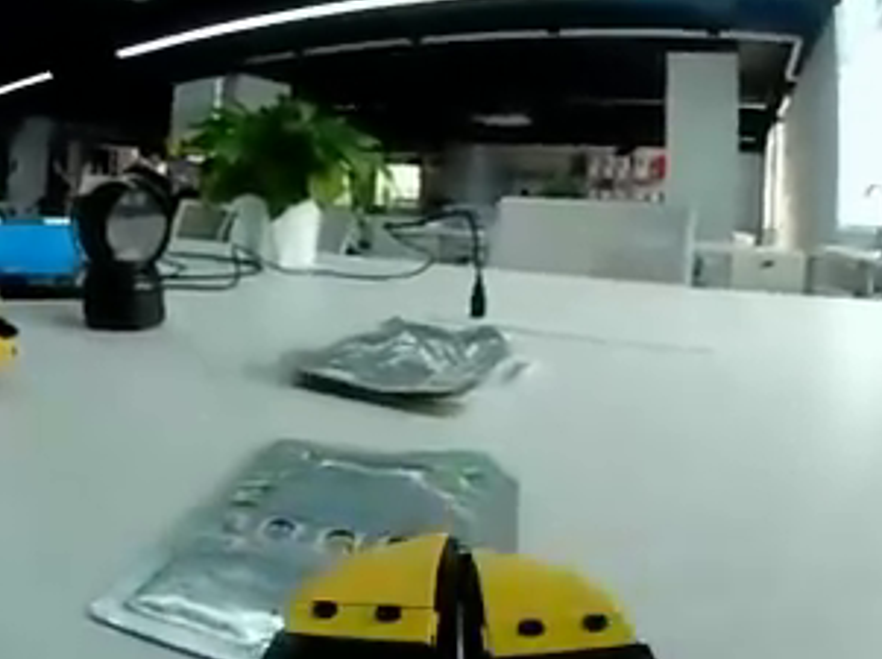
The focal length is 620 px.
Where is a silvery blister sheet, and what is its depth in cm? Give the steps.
Location: (405, 358)
Edge pixels: (297, 360), (514, 360)
Span in the image = 514 - 297 = 217 px
True span ≈ 15.3 cm
Distance = focal length · true span / span in the image = 620 · 15.3 / 217 = 43.7 cm
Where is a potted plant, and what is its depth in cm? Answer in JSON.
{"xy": [282, 153], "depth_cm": 101.0}
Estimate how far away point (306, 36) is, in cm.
487.8
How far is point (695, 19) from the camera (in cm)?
449.2
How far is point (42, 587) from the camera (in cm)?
13.3
